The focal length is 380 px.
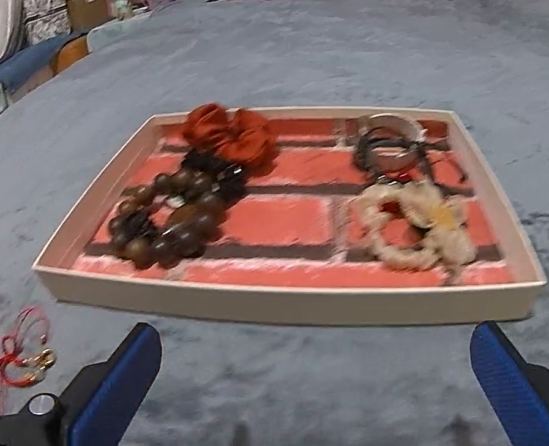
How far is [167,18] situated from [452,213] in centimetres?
125.8

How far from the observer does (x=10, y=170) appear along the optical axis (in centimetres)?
43.2

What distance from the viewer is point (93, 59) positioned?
86.1 cm

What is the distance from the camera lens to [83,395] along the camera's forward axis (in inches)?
2.91

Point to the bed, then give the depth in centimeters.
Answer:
(312,33), 76.7 centimeters

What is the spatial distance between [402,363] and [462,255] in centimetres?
8.9

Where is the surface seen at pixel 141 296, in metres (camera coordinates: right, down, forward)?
(-0.082, 0.045, 0.220)

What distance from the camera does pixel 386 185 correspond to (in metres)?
0.268

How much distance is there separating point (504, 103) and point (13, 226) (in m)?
0.629

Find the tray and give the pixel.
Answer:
[287, 305]

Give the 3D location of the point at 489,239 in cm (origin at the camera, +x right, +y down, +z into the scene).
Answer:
(16.0, 1.2, 25.1)

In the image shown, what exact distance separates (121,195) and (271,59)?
0.412 meters

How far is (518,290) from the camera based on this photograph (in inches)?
7.02

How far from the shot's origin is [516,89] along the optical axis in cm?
47.5

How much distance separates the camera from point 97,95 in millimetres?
610

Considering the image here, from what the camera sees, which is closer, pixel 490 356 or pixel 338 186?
pixel 490 356

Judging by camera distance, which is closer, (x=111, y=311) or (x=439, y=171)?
(x=111, y=311)

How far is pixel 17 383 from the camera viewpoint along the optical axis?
194 millimetres

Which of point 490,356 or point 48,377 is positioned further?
point 48,377
